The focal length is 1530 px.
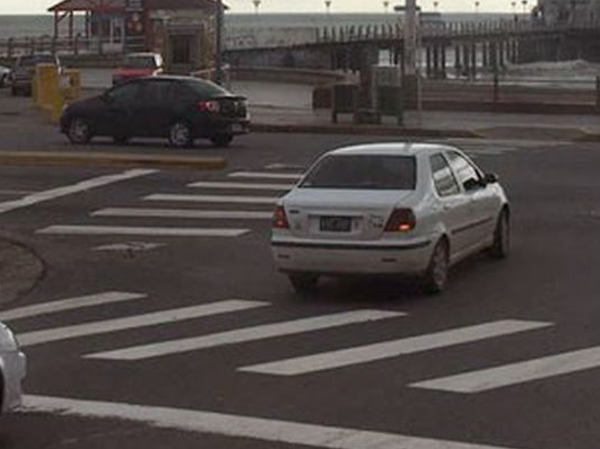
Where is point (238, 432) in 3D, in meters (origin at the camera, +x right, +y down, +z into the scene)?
(-0.38, 1.30, 9.63)

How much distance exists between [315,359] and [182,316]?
2.52 meters

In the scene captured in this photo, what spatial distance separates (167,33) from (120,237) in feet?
132

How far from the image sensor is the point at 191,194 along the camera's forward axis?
24475mm

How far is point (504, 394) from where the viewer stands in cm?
1076

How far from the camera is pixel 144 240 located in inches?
773

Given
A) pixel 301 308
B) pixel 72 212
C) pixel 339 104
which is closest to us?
pixel 301 308

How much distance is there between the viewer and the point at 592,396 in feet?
35.1

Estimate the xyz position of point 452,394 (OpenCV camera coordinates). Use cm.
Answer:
(105, 117, 1075)

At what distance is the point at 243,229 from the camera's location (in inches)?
809

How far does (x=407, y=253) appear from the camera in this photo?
14.8m

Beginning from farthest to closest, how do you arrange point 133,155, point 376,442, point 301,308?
point 133,155
point 301,308
point 376,442

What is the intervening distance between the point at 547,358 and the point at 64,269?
23.5ft

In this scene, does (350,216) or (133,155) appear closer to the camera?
(350,216)

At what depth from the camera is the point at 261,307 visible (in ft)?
48.7

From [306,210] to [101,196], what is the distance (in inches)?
388

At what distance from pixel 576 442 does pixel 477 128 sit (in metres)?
29.6

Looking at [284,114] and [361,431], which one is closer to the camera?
[361,431]

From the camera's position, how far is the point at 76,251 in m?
18.9

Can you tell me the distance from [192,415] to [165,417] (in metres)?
0.19

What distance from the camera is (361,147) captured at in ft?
52.2

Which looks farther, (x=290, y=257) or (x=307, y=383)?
(x=290, y=257)

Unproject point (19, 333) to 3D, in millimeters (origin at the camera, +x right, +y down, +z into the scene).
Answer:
(-2488, 970, 13533)
